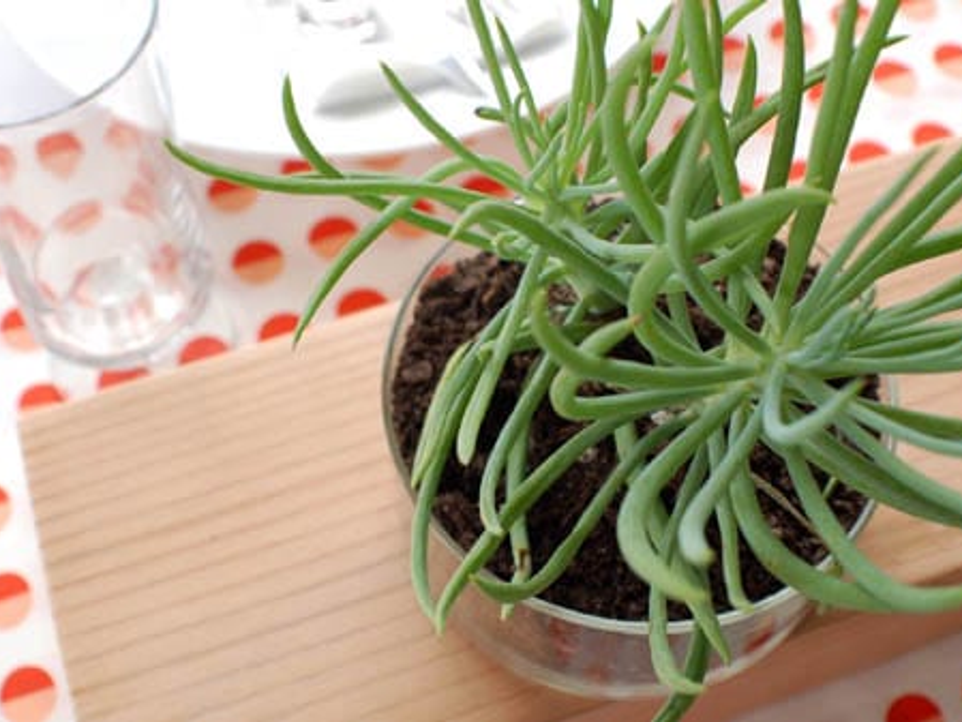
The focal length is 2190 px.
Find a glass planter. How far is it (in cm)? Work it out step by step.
Position in the image: (568, 630)
Edges: (388, 438), (723, 678)
Size in the image = sqrt((723 - 388)^2 + (678 - 438)^2) = 412 px
Actual size: about 12.0 cm
Depth = focal length * actual size / size in the image = 2190 * 12.0 / 412 = 63.8 cm
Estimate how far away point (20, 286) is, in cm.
83.5
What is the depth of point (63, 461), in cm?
73.4
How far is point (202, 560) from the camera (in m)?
0.712
